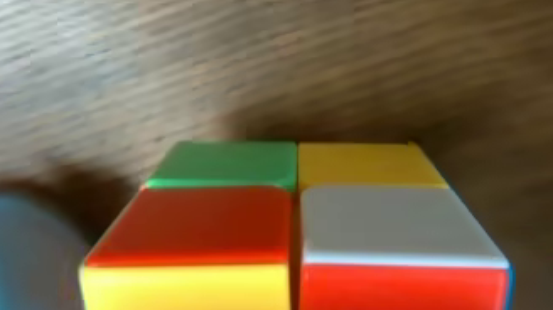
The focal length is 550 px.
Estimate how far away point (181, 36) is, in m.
0.120
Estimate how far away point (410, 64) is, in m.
0.122
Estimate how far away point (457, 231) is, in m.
0.073
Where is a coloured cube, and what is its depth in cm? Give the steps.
Pixel: (336, 162)
Endpoints: (299, 166), (432, 166)
Size in pixels = 432 − 299 = 133 px
Actual size ≈ 2.5 cm
Depth = focal length × actual size ÷ size in pixels = 550 × 2.5 ÷ 133 = 10.3 cm
